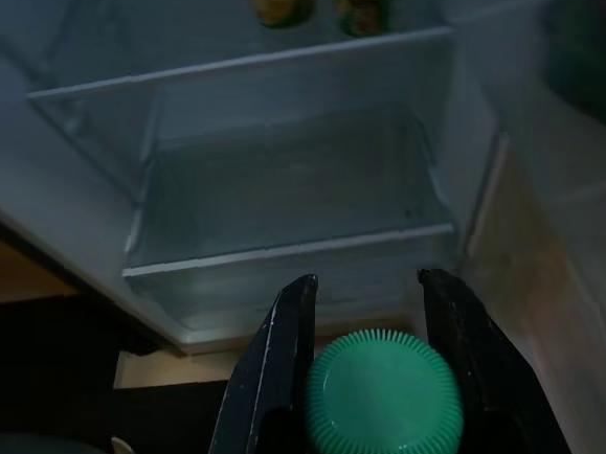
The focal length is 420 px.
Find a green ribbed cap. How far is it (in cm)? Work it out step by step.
Location: (384, 406)
Opposite edges: (306, 399), (459, 399)
Apparent span = 459 - 306 = 153 px
Physical span ~ 2.7 cm
Distance = focal length * physical span / apparent span = 420 * 2.7 / 153 = 7.4 cm
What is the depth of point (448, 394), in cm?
7.4
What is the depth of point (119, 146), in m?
0.54
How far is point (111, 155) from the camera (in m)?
0.52
